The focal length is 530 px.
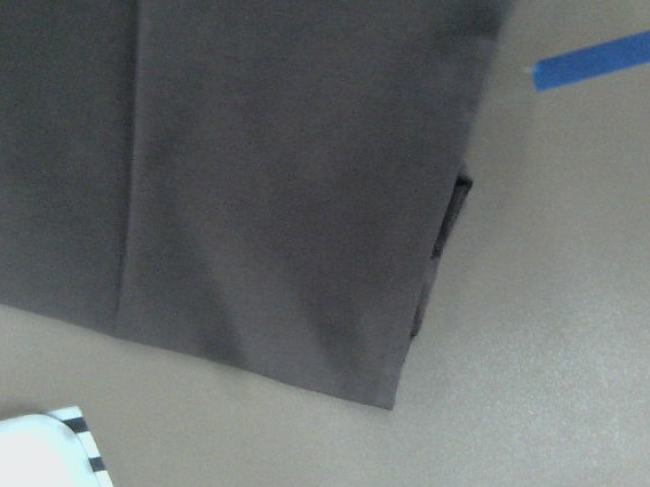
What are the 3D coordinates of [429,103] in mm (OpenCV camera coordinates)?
(41, -54, 207)

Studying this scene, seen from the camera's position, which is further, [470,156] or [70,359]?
[70,359]

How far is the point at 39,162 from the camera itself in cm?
22.6

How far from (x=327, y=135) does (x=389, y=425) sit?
0.134 m

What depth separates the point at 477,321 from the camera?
226 millimetres

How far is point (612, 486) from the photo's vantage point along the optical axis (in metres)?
0.239

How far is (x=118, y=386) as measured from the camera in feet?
0.824

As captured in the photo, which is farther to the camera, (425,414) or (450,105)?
(425,414)

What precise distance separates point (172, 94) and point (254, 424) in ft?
0.503

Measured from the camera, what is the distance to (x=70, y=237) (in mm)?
233

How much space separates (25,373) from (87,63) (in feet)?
0.491

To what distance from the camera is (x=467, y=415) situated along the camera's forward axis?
0.237 m

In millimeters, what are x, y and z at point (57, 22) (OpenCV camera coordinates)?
(-107, -89, 211)

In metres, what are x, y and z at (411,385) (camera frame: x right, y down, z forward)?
(0.039, 0.064, 0.236)

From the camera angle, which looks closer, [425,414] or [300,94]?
[300,94]

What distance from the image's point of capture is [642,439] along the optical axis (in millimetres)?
233

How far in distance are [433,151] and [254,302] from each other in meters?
0.098

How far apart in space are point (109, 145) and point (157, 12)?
58 millimetres

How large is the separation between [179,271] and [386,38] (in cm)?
12.8

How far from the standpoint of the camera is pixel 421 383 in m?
0.235

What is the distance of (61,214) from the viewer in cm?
23.0
